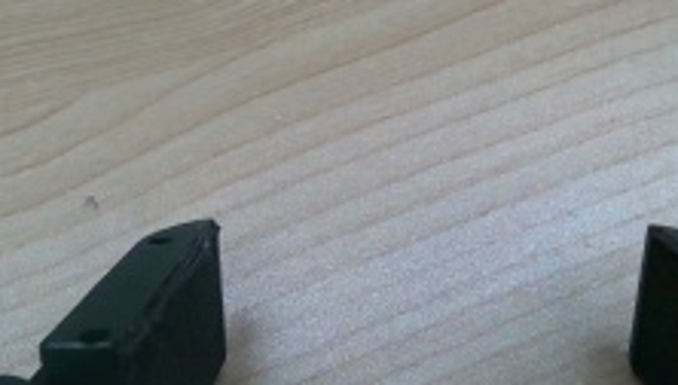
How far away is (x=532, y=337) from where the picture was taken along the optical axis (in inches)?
4.24

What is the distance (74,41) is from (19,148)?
0.028 meters

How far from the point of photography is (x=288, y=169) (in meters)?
0.127

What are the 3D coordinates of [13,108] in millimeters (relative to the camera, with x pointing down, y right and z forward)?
(-17, -65, 137)

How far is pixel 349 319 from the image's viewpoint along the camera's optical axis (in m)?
0.111

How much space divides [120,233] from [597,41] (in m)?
0.105

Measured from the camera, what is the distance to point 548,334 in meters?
0.108

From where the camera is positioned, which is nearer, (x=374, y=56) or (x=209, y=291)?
(x=209, y=291)

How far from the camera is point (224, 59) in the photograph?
142mm

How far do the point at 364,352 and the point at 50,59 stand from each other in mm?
92

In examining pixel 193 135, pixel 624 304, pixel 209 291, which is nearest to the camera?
pixel 209 291

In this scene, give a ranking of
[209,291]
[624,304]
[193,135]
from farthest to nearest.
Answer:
[193,135] → [624,304] → [209,291]

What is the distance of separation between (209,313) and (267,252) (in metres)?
0.032

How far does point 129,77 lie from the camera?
14.0cm

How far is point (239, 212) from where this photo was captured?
12.2cm

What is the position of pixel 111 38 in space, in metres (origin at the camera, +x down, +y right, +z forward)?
(-0.033, -0.049, 0.147)

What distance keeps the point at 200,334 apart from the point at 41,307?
0.045 m

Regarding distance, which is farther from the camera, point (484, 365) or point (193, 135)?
point (193, 135)

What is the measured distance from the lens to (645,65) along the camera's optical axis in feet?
0.455

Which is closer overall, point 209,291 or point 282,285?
point 209,291

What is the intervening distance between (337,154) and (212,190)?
2.5cm

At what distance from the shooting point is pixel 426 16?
14.8 centimetres

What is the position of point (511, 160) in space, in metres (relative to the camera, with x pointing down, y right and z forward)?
(-0.006, 0.033, 0.127)
